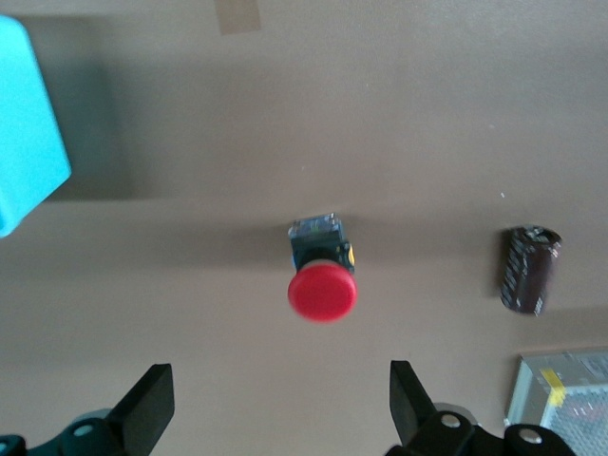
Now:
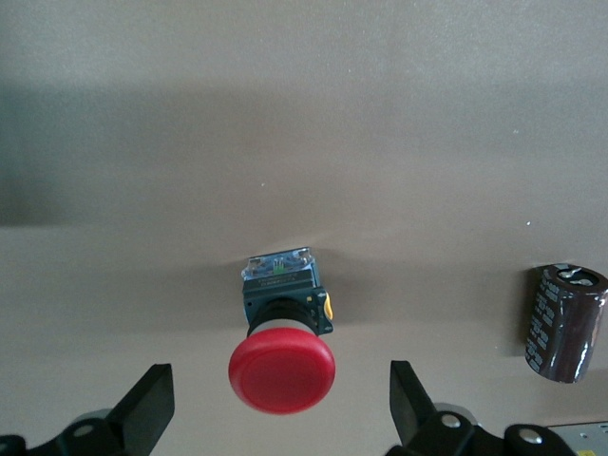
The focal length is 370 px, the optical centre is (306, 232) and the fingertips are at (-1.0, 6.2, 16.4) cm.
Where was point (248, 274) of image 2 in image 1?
[293, 232]
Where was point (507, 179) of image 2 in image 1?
[486, 161]
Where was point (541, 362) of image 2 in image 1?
[511, 301]
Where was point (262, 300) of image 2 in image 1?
[305, 249]
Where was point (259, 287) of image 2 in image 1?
[302, 241]
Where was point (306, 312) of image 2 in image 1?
[336, 257]
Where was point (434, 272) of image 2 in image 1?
[430, 231]
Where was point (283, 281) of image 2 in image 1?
[319, 237]
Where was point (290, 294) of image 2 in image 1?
[324, 245]
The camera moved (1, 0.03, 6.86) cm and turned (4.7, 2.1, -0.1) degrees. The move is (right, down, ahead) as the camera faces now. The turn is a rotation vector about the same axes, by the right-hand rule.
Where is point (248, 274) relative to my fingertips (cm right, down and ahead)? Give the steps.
Same point in image 1: (293, 232)
Lens distortion: small
With the camera's turn undone = (293, 232) rotated by (-4.7, -2.1, 0.1) degrees = (279, 262)
Parallax in x = 279 − 248 = 31 px
Pixels from centre = 279 − 306 = -27 px
Depth = (focal length × move right − pixels from centre × move ahead) / parallax = (370 × 1 − (-27) × 6.86) / 31 = (370 − (-185.22)) / 31 = 555.22 / 31 = 17.9 cm
Right of the camera = (x − centre x) × depth / focal length = (248 − 306) × 17.9 / 370 = -2.8 cm
Down from the camera = (y − centre y) × depth / focal length = (274 − 232) × 17.9 / 370 = 2.0 cm
Offset = (right, down, depth) − fingertips = (-2.8, 2.0, 17.9) − (-1.0, 6.2, 16.4) = (-1.8, -4.2, 1.5) cm
Between the fingers? no
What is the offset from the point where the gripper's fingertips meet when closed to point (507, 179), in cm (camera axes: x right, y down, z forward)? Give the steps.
Same point in image 1: (486, 161)
Lens distortion: small
With the camera's turn undone = (486, 161) rotated by (-4.7, -2.1, 0.1) degrees = (468, 193)
Parallax in x = 468 − 507 = -39 px
Pixels from centre = 468 − 306 = 162 px
Depth = (focal length × move right − pixels from centre × move ahead) / parallax = (370 × 1 − 162 × 6.86) / (-39) = (370 − 1111.32) / (-39) = -741.32 / (-39) = 19.0 cm
Right of the camera = (x − centre x) × depth / focal length = (507 − 306) × 19.0 / 370 = 10.3 cm
Down from the camera = (y − centre y) × depth / focal length = (179 − 232) × 19.0 / 370 = -2.7 cm
Offset = (right, down, depth) − fingertips = (10.3, -2.7, 19.0) − (-1.0, 6.2, 16.4) = (11.3, -8.9, 2.6) cm
Between the fingers? no
